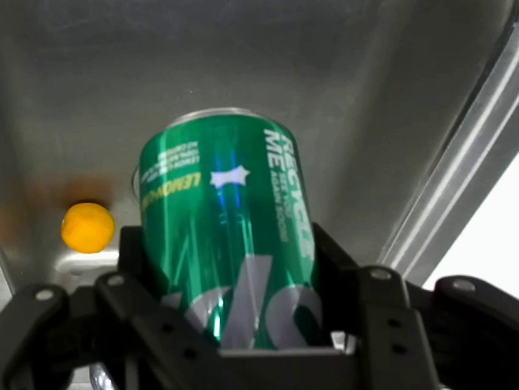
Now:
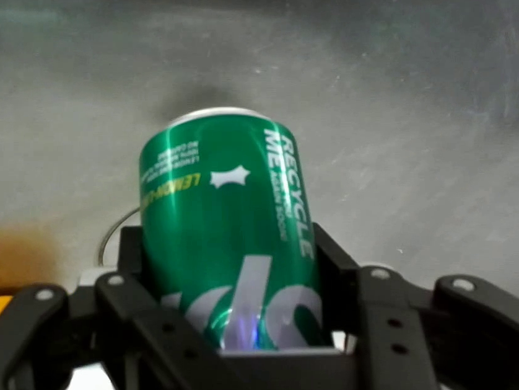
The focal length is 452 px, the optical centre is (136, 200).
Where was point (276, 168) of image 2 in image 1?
moved
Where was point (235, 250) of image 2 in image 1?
moved
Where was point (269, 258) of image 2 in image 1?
moved
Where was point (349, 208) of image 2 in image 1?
hidden
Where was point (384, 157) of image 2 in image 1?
hidden
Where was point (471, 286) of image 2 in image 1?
on the gripper
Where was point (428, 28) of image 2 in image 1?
[255, 73]
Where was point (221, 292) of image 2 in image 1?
moved
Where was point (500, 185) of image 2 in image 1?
[316, 138]
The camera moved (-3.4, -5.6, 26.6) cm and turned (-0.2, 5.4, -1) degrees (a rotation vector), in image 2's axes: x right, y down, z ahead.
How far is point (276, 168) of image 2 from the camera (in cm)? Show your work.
Match in image 1: it moved, so can't triangulate
Estimated depth ≈ 14.0 cm
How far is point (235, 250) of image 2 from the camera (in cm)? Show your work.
Match in image 1: it moved, so can't triangulate
Estimated depth ≈ 12.7 cm
